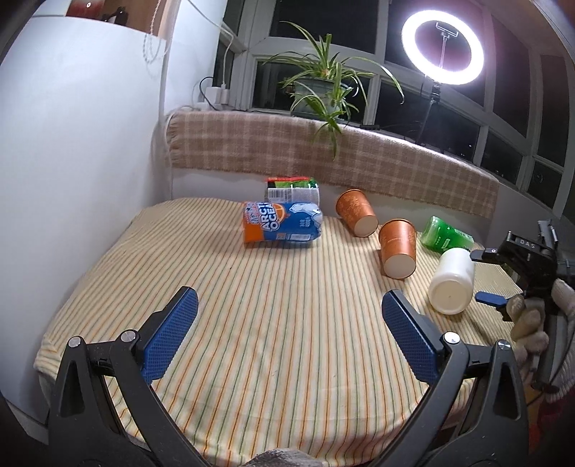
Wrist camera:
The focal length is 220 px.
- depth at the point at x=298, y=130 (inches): 16.9
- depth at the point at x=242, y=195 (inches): 19.8
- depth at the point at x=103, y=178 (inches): 11.2
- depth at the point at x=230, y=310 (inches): 9.0
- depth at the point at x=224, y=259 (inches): 12.0
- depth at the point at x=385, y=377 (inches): 6.7
